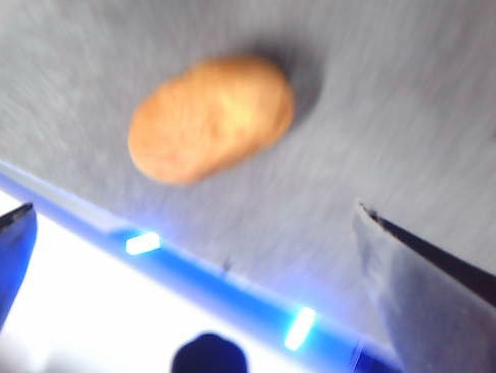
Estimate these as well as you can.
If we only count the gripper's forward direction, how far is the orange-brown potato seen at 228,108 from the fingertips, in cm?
11cm
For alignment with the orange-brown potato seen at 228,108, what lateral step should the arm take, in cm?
1cm to the right
